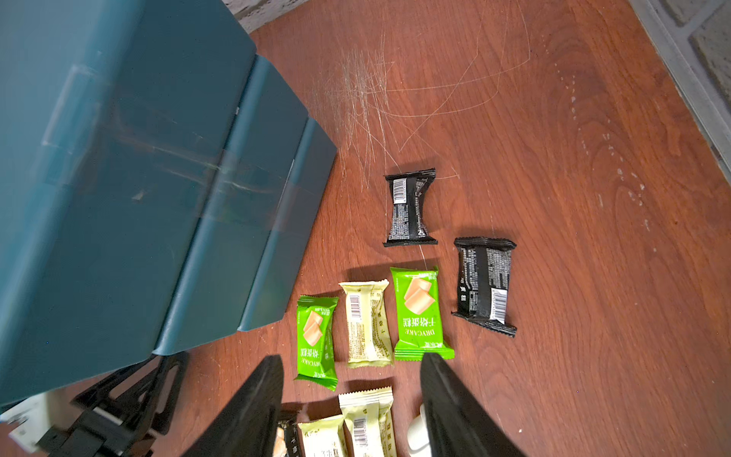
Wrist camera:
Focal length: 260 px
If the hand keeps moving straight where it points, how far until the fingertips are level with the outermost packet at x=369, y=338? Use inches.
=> About 4.3 in
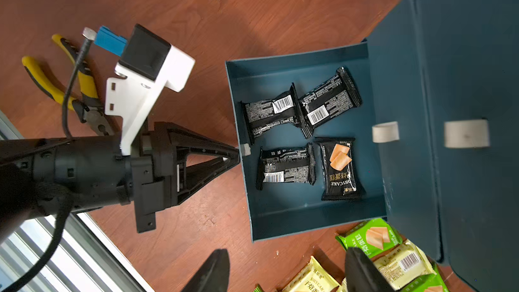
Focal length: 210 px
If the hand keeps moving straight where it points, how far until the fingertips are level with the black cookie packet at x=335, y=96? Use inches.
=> About 8.8 in
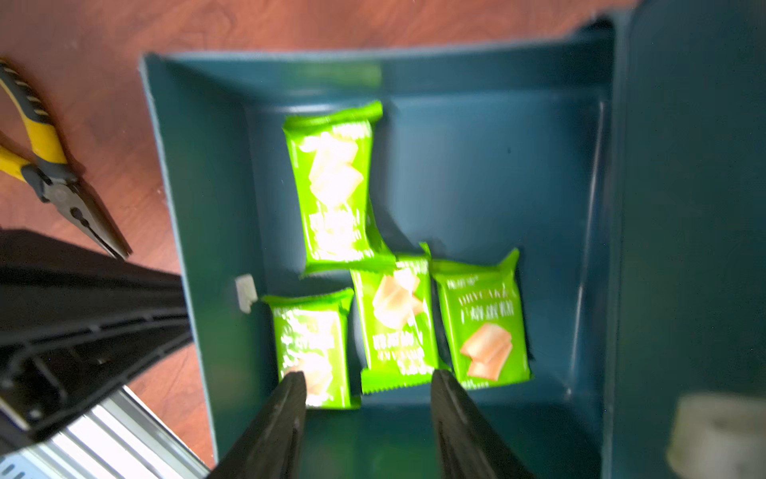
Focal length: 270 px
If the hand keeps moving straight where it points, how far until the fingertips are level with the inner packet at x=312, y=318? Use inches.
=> About 2.8 in
